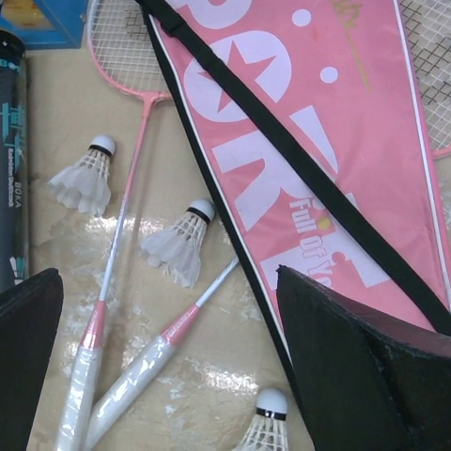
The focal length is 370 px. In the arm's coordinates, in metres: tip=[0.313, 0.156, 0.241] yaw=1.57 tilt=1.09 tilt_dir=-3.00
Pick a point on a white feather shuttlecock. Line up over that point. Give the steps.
White feather shuttlecock: pixel (265, 434)
Where the gripper would land: (231, 292)
Offset right in the picture ≈ 0.028 m
Offset up in the picture ≈ -0.120 m
Picture right, in the arm's axes = (cos(yaw), sin(yaw)) = (cos(1.57), sin(1.57)) = (0.001, 1.000)
Picture up, in the arm's axes = (-sin(yaw), cos(yaw)) = (-1.000, 0.001)
Move = offset right × picture right + offset up × picture up = 0.028 × (0.001, 1.000) + (-0.120) × (-1.000, 0.001) = (0.120, 0.028) m
Goal = tip + move = (0.313, 0.156) + (0.120, 0.028) = (0.433, 0.184) m
Distance to move = √(0.120² + 0.028²) = 0.123 m
Lined up to begin with (within 0.02 m)? 0.123 ≥ 0.02, so no
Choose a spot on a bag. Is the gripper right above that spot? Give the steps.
Bag: pixel (297, 99)
Where the gripper would land: (231, 292)
Offset right in the picture ≈ 0.072 m
Offset up in the picture ≈ 0.176 m
Picture right, in the arm's axes = (cos(yaw), sin(yaw)) = (cos(1.57), sin(1.57)) = (0.001, 1.000)
Picture up, in the arm's axes = (-sin(yaw), cos(yaw)) = (-1.000, 0.001)
Move = offset right × picture right + offset up × picture up = 0.072 × (0.001, 1.000) + 0.176 × (-1.000, 0.001) = (-0.176, 0.072) m
Goal = tip + move = (0.313, 0.156) + (-0.176, 0.072) = (0.137, 0.228) m
Distance to move = √((-0.176)² + 0.072²) = 0.190 m
Lined up (within 0.02 m)? 0.190 ≥ 0.02, so no
